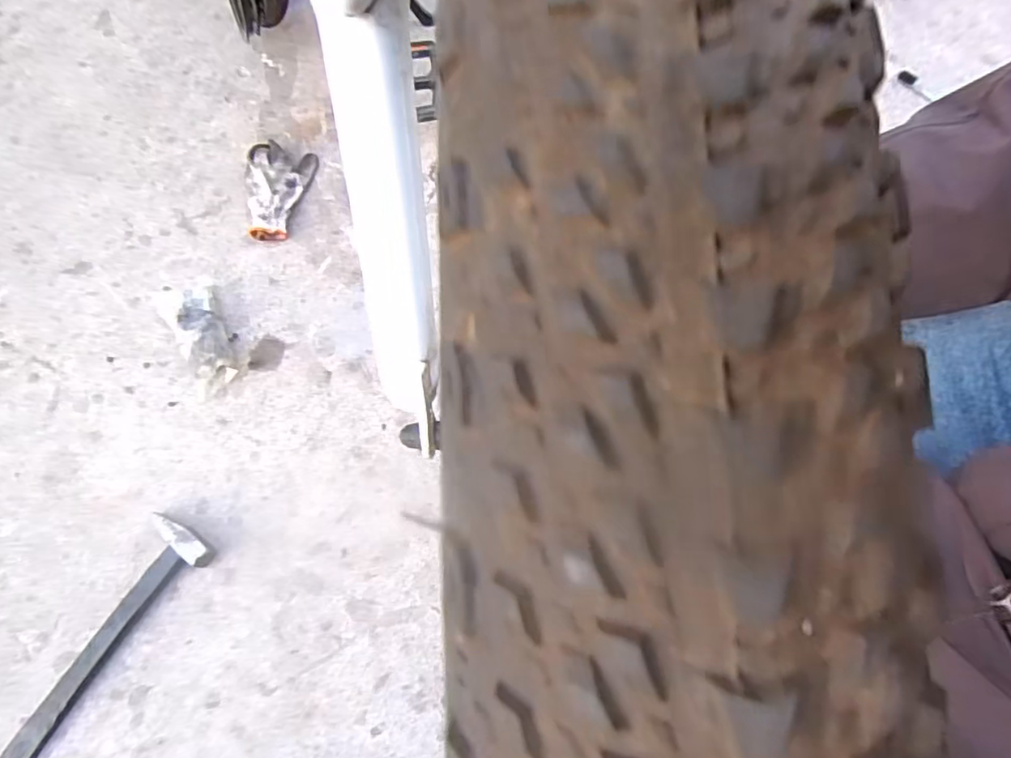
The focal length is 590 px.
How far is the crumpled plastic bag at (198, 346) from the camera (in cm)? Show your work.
Edges: (168, 289), (222, 389)
Real size: about 14.6 cm
Size in the image = sqrt((222 - 168)^2 + (389 - 289)^2) = 114 px
Distance from the camera = focal length * real size / size in the image = 590 * 14.6 / 114 = 75.6 cm
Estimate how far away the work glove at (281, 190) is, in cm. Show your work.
Edges: (272, 140), (272, 240)
Real size: about 14.5 cm
Size in the image = 240 - 140 = 100 px
Distance from the camera = focal length * real size / size in the image = 590 * 14.5 / 100 = 85.5 cm
